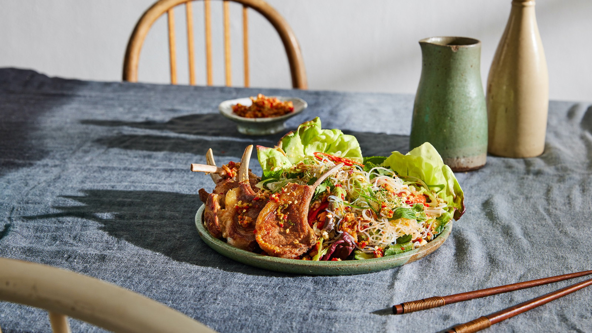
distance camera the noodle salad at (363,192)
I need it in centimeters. Close to 78.0 cm.
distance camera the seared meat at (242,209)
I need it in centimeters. Close to 77.2 cm.
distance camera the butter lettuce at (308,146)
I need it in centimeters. Close to 89.2 cm.
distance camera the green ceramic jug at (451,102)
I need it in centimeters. Close to 99.9 cm.
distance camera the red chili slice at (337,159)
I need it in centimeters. Close to 85.3 cm.
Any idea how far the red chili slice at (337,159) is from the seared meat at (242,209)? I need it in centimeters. 14.0 cm or so.
